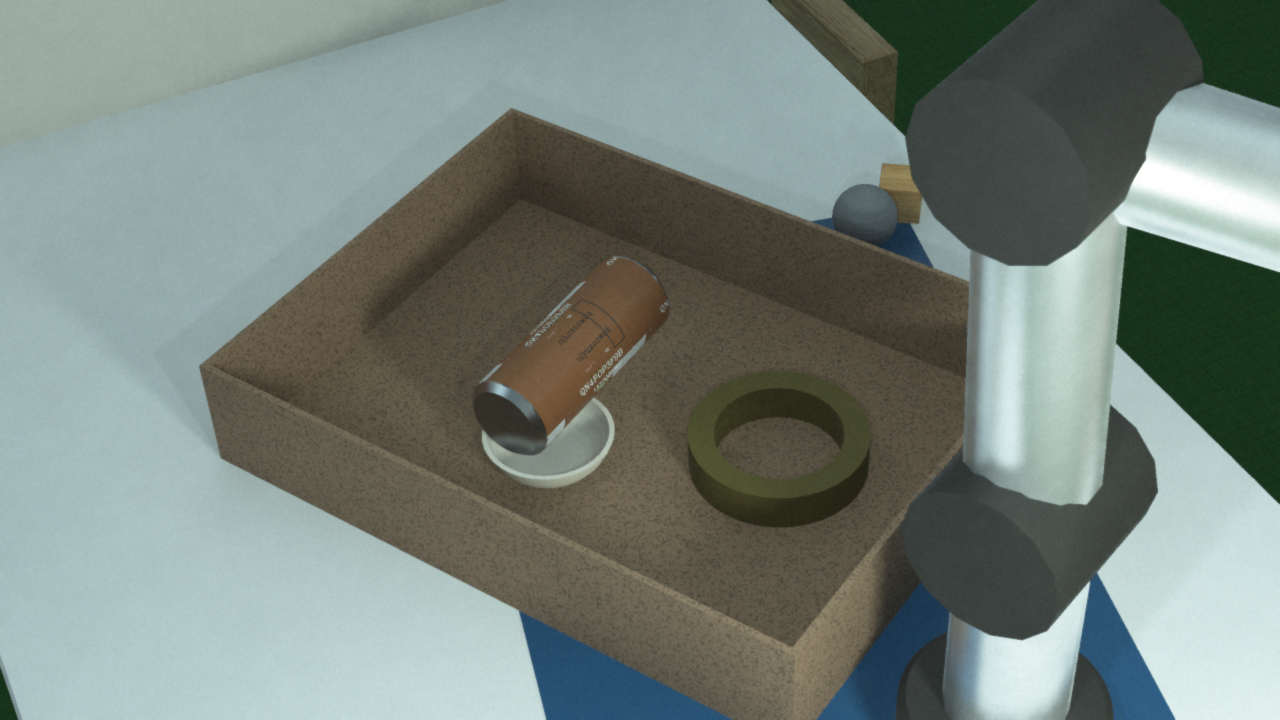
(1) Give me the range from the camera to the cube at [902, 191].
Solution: Approx. 1.38 meters
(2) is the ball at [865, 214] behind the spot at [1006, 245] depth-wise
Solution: Yep
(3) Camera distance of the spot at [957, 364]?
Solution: Approx. 1.27 meters
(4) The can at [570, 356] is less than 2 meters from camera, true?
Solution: Yep
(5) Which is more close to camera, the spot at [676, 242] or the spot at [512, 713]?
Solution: The spot at [512, 713]
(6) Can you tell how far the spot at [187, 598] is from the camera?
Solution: Approx. 1.17 meters
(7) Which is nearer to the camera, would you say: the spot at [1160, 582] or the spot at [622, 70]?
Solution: The spot at [1160, 582]
